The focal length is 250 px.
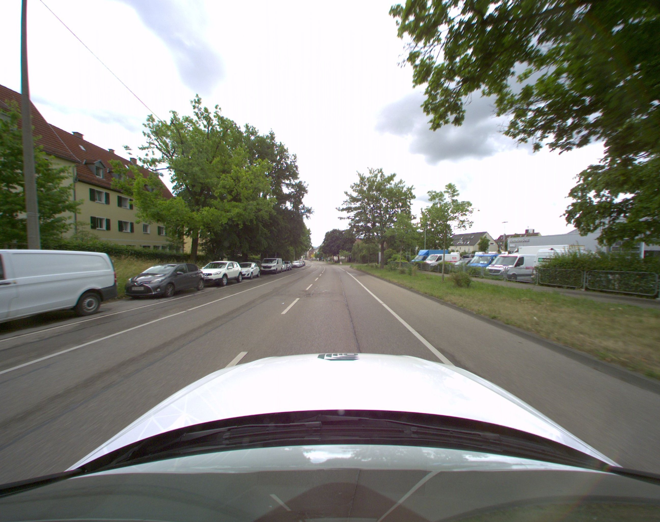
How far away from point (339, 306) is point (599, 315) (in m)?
6.35

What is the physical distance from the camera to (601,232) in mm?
9720

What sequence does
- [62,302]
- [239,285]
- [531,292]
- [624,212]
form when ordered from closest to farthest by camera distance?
1. [62,302]
2. [531,292]
3. [624,212]
4. [239,285]

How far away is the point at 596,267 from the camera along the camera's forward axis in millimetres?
10453

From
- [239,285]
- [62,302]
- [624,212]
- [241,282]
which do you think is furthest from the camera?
[241,282]

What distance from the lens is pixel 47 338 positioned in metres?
5.04

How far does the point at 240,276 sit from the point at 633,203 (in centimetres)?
2061

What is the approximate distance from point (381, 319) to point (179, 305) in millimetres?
7211

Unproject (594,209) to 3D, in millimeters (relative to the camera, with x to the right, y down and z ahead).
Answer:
(10242, -1937, 9743)

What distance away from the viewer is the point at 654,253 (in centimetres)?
954

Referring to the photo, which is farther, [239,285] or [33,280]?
[239,285]

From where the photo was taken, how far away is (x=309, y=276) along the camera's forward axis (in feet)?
80.5

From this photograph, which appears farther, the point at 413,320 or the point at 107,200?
the point at 107,200

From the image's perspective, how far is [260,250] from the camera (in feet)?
114

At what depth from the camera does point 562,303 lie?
6767 mm

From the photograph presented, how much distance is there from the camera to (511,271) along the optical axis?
18.7 m

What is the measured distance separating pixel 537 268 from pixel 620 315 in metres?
9.28

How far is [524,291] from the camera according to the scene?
883cm

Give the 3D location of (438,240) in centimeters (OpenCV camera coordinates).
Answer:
(1956, -358, 4664)

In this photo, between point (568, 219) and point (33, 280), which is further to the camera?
point (568, 219)

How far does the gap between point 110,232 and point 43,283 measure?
29169 millimetres

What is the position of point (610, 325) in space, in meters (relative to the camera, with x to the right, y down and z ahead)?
(5.27, 1.24, 4.73)

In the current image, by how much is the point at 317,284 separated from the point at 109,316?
1068cm
